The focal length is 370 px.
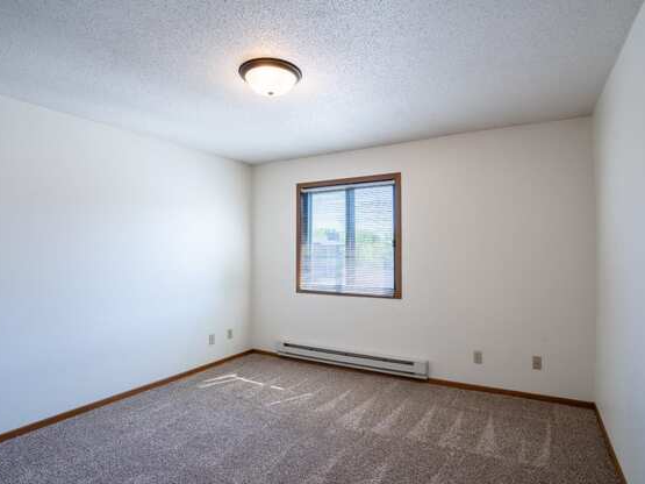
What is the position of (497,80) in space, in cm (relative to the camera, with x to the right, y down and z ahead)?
(123, -112, 257)

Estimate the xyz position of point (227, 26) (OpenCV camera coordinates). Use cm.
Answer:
(-50, -113, 193)

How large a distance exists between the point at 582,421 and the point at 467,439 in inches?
40.2

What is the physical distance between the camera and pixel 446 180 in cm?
379

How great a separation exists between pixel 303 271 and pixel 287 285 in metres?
0.29

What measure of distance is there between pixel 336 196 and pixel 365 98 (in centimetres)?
177

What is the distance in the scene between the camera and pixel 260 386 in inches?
147

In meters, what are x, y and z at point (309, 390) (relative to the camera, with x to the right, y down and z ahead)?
(-0.13, 1.46, 3.62)

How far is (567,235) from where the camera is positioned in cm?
324

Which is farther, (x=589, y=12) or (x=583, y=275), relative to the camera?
(x=583, y=275)

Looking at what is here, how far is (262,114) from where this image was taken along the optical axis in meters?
3.20

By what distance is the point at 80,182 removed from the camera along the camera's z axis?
3.21 m

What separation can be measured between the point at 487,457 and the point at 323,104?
9.18 feet

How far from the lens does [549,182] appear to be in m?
3.33

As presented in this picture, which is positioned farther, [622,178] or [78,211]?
[78,211]

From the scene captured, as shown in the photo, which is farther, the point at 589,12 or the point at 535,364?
the point at 535,364

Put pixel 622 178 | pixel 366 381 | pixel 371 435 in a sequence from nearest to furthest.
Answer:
1. pixel 622 178
2. pixel 371 435
3. pixel 366 381

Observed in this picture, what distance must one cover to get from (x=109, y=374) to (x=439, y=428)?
2920 millimetres

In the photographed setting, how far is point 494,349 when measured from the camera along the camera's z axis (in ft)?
11.5

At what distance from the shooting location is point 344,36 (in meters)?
2.02

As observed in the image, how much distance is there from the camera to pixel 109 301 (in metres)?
3.42

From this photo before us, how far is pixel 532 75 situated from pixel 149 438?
373 cm

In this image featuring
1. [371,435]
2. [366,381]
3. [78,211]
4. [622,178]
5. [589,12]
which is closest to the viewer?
[589,12]
